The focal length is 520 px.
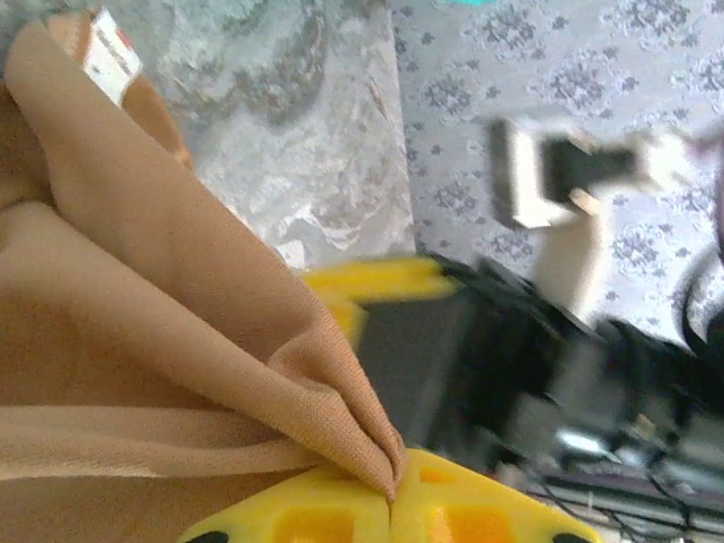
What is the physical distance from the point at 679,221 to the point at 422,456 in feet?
1.770

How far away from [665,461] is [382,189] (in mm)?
345

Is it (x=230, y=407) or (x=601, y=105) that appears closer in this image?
(x=230, y=407)

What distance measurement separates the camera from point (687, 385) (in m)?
0.189

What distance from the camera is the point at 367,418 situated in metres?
0.082

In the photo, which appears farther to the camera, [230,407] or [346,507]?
[230,407]

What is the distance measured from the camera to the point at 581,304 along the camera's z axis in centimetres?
17.4

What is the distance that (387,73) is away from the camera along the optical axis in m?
0.477

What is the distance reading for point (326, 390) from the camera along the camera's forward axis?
8.2 cm

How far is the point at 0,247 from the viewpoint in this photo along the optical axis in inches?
5.55

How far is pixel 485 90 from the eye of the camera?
53.3 cm

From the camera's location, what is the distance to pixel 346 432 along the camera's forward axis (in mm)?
77

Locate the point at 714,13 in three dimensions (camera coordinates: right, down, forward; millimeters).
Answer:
(298, -218, 429)

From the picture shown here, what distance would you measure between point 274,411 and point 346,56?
0.376 m

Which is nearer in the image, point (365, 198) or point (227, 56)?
point (227, 56)

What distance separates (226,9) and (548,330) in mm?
239

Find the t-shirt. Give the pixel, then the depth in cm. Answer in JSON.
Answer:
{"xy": [152, 311], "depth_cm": 10.2}

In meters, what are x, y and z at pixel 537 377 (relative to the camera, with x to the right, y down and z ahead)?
(0.056, 0.034, 0.164)
